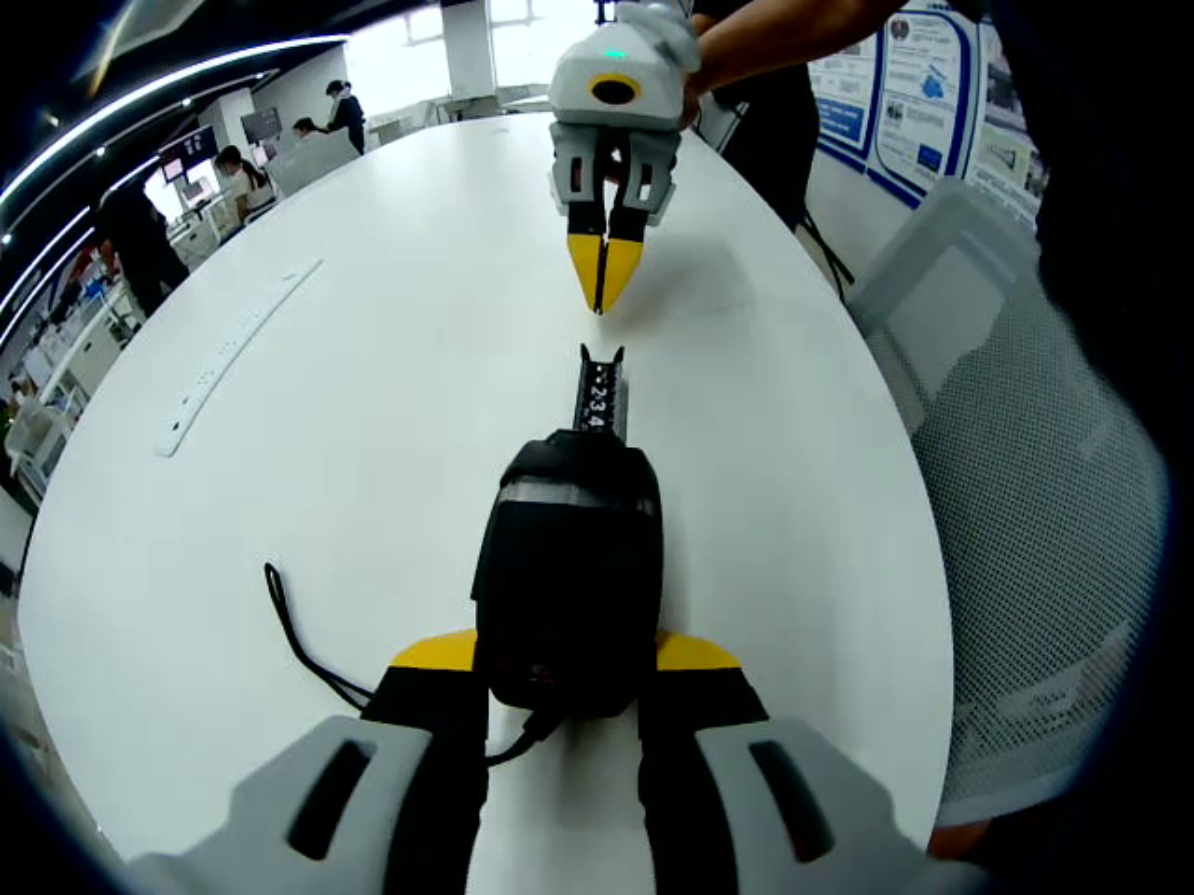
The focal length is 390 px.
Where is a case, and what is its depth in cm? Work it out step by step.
Location: (564, 569)
Opposite edges: (487, 524), (664, 542)
Size in pixels = √((664 − 487)² + (542 − 524)²) = 178 px
Real size ≈ 4.3 cm
Depth = focal length × real size / size in pixels = 390 × 4.3 / 178 = 9.4 cm
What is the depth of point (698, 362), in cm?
24.0
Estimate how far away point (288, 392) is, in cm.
23.5
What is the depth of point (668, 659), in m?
0.09
